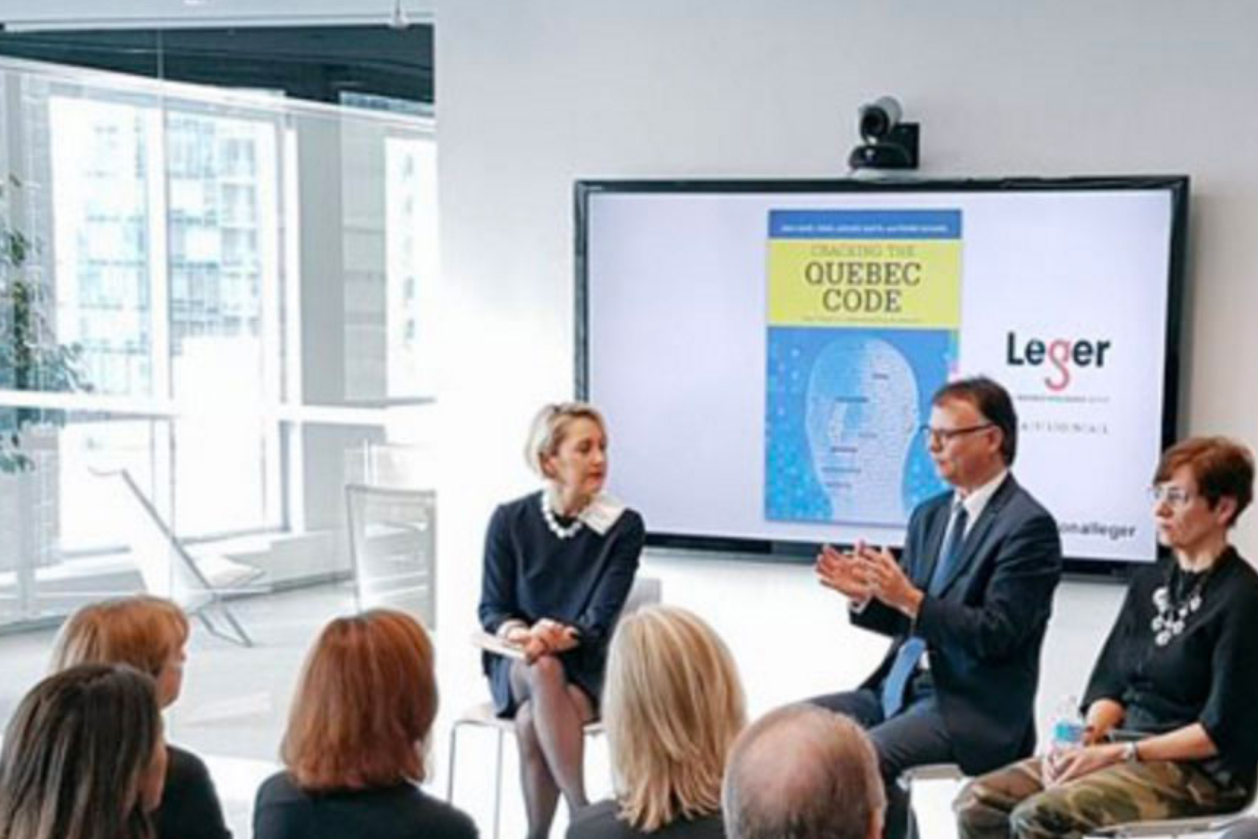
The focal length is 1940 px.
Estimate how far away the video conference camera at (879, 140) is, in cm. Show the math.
Edges: (884, 95), (884, 174)
True size ~ 21.3 cm
Size in the image = 174 - 95 = 79 px
Distance from the camera = focal length * true size / size in the image = 1940 * 21.3 / 79 = 523.1 cm
